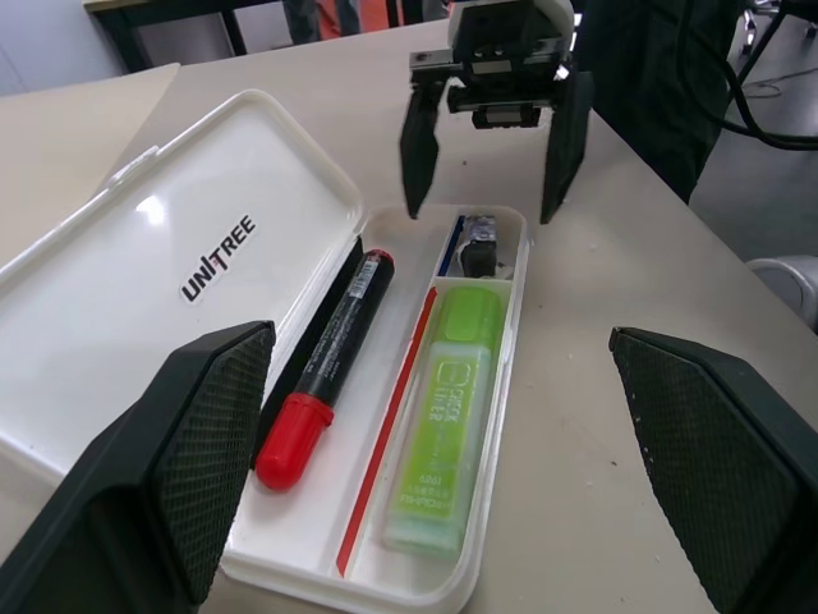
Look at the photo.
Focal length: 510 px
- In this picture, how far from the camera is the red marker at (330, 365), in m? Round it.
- Approximately 0.20 m
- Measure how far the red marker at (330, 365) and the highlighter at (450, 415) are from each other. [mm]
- Approximately 54 mm
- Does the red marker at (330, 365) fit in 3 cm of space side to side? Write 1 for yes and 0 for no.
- 1
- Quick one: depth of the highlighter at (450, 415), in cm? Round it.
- Approximately 18 cm
